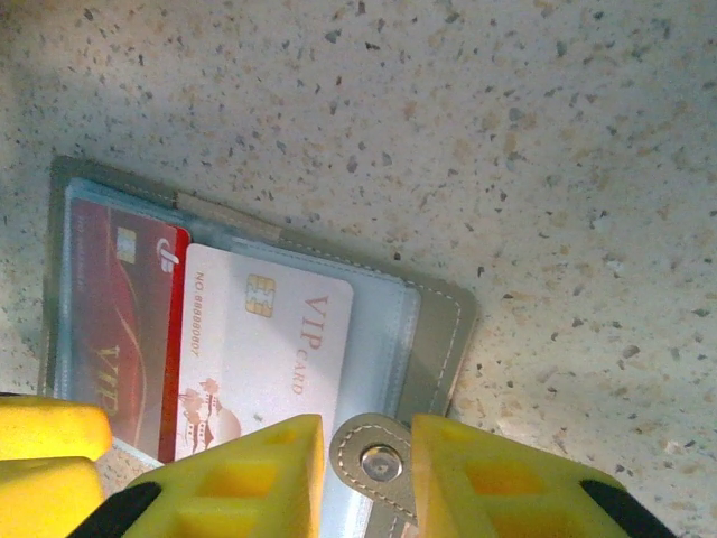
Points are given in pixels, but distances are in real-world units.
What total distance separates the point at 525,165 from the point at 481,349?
4.6cm

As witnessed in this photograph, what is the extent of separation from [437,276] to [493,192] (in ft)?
0.082

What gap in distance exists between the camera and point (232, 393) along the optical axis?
0.446 feet

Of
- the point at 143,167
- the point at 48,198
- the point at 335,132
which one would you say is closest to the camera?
the point at 335,132

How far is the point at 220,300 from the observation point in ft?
0.440

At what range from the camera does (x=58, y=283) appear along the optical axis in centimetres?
17.2

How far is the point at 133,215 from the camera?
0.479 ft

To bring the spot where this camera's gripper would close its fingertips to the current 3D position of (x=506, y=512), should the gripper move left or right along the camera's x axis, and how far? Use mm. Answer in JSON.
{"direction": "right", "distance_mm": 18}

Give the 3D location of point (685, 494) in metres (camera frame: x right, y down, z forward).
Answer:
(0.073, 0.050, 0.098)

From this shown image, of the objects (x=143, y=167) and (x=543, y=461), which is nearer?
(x=543, y=461)

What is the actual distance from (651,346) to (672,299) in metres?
0.011

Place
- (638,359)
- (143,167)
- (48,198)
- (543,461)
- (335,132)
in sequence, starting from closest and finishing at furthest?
(543,461) → (638,359) → (335,132) → (143,167) → (48,198)

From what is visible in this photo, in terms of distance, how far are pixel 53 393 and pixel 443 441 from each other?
0.179 metres

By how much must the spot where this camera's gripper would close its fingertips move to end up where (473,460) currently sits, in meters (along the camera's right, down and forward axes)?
(0.017, -0.005, -0.023)

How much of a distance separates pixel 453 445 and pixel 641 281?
5.7 cm

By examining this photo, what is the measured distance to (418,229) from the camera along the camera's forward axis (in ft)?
0.374

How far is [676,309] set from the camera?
9.3 cm

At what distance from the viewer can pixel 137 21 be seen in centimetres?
14.3

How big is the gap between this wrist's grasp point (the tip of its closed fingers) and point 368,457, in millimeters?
28

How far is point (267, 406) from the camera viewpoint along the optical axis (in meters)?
0.131

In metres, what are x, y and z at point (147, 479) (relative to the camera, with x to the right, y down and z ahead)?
(-0.032, 0.031, 0.065)

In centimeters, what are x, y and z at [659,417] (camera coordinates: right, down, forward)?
(6.7, 3.2, 9.7)

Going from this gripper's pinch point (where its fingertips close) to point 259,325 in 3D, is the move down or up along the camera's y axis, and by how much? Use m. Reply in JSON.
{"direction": "up", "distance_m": 0.019}

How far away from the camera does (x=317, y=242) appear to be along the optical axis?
127mm

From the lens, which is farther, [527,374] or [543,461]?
[527,374]

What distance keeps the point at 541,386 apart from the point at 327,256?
0.066 metres
